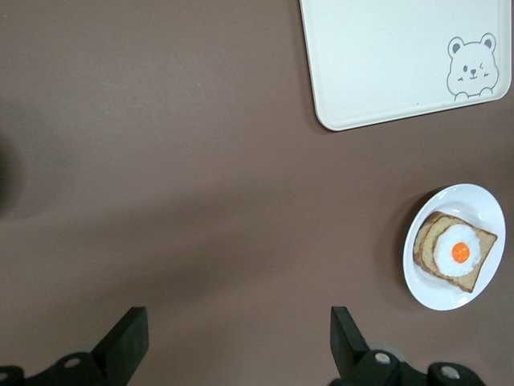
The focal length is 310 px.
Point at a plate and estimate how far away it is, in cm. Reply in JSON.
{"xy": [467, 201], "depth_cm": 53.2}
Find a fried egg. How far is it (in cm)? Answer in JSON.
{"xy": [458, 245], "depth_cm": 52.1}
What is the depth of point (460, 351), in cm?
61.2
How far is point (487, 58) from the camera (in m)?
0.523
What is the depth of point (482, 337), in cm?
62.5
